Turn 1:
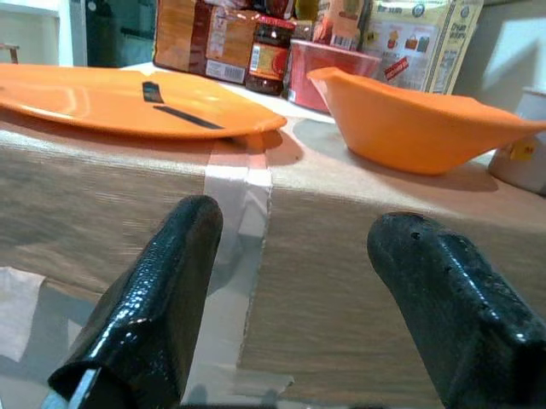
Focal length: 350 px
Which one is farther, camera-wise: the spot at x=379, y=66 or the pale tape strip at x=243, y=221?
spot at x=379, y=66
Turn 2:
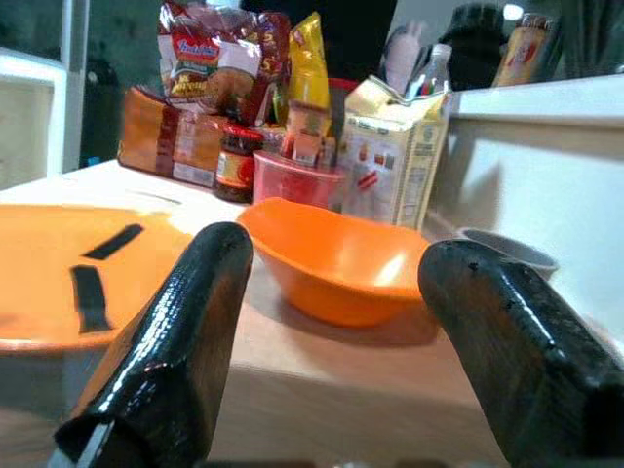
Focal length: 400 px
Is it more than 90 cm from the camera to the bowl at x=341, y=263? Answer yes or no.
no
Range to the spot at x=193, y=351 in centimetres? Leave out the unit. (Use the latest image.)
5.9
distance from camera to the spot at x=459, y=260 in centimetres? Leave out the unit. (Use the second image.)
8.5
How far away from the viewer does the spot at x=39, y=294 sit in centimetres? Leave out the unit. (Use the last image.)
25.6
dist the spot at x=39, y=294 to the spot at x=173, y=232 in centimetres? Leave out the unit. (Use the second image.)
13.7
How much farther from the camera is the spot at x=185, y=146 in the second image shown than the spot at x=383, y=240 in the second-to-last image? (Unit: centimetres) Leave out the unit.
53.5
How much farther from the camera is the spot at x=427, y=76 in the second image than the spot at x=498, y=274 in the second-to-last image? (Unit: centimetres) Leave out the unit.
58.7
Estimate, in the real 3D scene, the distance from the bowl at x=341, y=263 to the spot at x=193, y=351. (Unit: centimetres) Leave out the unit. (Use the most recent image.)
35.5
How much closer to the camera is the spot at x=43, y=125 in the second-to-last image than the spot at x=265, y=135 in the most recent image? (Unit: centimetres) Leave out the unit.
42.8
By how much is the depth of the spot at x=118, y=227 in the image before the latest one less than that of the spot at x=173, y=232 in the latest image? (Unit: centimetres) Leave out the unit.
18.0
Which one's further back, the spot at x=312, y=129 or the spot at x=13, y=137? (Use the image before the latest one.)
spot at x=312, y=129
